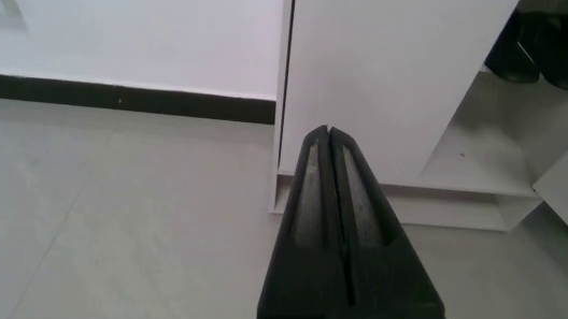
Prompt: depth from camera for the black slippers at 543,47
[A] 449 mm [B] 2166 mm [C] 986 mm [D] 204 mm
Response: A

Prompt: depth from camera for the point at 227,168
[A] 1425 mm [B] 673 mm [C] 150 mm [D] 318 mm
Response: B

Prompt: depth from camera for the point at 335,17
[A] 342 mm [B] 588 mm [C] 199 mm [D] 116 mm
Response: A

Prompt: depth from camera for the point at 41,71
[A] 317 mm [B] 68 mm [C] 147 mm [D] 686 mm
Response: D

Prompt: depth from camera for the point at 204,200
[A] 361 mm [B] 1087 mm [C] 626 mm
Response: C

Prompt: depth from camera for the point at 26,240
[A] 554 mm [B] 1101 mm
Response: A

